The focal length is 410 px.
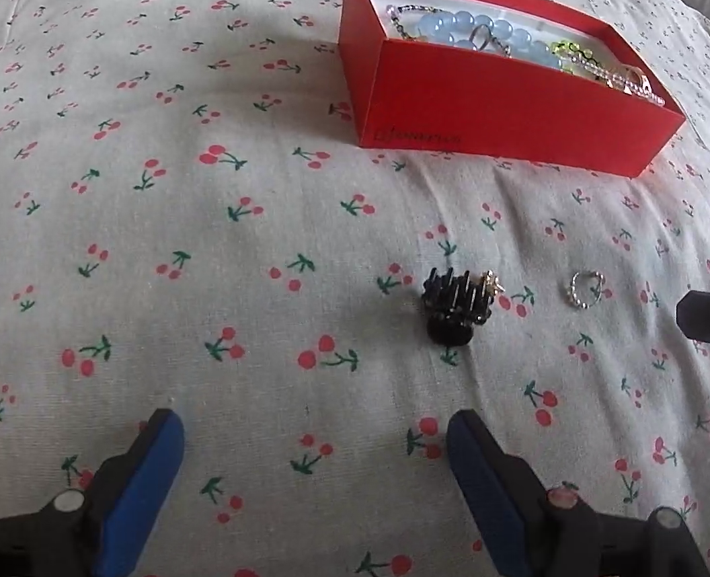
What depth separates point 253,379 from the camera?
119mm

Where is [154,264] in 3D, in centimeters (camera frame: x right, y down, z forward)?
(-6.7, -0.9, 12.9)

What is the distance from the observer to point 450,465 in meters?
0.11

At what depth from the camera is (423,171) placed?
0.17 meters

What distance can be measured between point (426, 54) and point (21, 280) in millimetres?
173

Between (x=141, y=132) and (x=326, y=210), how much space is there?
3.60 inches

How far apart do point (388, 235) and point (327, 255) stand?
0.96 inches

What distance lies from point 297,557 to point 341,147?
150mm

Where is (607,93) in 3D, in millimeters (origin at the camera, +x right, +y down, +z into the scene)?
(117, -89, 148)

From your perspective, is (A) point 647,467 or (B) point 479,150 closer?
(A) point 647,467

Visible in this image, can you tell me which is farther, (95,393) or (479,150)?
(479,150)

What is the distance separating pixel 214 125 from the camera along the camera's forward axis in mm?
158

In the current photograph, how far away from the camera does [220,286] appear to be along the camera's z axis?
12.9cm

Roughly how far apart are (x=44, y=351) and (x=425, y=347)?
0.13m

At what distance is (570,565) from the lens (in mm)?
52

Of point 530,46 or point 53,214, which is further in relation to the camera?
point 530,46

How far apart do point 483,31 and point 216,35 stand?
14.8 cm

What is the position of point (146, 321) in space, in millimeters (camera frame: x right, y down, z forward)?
(-66, 10, 120)

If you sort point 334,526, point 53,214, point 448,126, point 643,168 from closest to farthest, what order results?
1. point 334,526
2. point 53,214
3. point 448,126
4. point 643,168

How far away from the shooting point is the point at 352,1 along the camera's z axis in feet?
0.54

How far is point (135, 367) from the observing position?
0.11 meters

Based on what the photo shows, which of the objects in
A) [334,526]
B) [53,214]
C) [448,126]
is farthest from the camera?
[448,126]

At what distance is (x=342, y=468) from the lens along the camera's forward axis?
0.362 ft
